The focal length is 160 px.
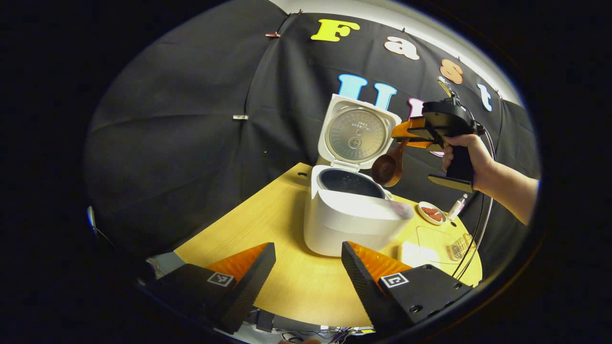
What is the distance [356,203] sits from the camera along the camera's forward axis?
0.851 ft

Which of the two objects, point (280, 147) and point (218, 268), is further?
point (280, 147)

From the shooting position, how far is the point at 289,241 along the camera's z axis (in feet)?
1.14

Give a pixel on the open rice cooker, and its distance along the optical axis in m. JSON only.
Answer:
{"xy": [351, 215], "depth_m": 0.240}

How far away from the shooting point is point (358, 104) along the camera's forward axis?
14.77 inches

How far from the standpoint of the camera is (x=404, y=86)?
574mm

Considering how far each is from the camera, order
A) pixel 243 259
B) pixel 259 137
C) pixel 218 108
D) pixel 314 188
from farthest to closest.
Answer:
pixel 259 137, pixel 218 108, pixel 314 188, pixel 243 259

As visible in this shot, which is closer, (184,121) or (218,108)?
(184,121)

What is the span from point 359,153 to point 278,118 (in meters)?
0.56

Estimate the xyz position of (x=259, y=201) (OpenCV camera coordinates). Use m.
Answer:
(-0.159, 0.094, 0.476)

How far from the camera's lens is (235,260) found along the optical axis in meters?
0.10

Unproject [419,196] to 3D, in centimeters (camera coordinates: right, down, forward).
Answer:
(70.5, 14.1, 77.6)

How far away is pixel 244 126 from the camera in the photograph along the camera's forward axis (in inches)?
32.08

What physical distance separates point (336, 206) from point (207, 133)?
0.73 m

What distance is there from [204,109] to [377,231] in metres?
0.84

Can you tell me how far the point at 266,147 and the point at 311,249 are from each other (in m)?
0.75

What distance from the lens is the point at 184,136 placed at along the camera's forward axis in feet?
1.66

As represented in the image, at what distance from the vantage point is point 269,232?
36.1 centimetres
